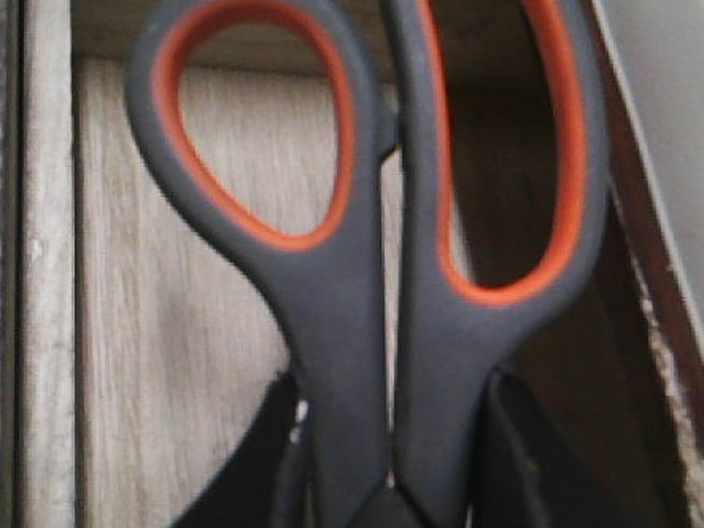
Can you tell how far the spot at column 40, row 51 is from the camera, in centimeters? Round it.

17 centimeters

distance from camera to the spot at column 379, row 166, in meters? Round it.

0.12 meters

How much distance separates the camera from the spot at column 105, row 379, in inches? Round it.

7 inches

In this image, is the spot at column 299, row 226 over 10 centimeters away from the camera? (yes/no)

Yes

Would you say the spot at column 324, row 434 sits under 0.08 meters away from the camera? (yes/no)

No

